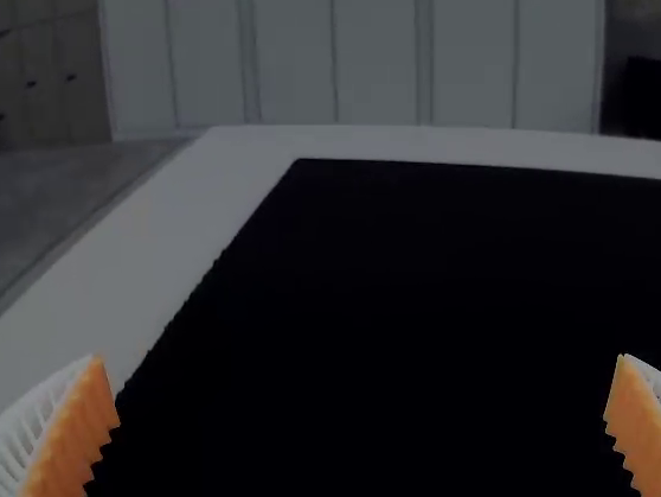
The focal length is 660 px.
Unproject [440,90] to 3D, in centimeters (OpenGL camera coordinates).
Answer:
(61.0, 89.2, -355.6)

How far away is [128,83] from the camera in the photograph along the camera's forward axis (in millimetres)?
3927

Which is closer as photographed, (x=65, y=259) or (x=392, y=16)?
(x=65, y=259)

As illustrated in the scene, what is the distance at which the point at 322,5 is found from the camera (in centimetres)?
345.8

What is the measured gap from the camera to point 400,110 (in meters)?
3.668

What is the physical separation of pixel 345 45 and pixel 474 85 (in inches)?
30.02

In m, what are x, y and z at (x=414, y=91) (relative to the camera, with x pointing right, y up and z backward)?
(0.466, 0.888, -3.592)

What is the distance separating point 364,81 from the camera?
11.893 feet

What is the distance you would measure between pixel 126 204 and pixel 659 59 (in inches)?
153.54

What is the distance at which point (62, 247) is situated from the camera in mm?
2674

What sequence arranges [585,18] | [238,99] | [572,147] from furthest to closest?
[238,99]
[585,18]
[572,147]

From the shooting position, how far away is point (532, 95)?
11.311 ft

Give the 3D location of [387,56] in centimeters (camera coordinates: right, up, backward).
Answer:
(31.3, 108.1, -352.8)

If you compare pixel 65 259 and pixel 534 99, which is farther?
pixel 534 99

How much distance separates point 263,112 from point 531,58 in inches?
63.10

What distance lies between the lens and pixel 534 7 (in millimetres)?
3203

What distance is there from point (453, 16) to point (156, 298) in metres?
3.153

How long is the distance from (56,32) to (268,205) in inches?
152.49

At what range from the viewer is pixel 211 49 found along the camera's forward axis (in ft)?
12.185

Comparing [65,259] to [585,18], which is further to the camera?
[585,18]

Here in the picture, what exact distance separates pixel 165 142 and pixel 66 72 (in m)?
0.934

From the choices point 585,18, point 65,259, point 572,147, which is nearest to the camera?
point 65,259

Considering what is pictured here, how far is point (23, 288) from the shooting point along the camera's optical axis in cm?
232.6
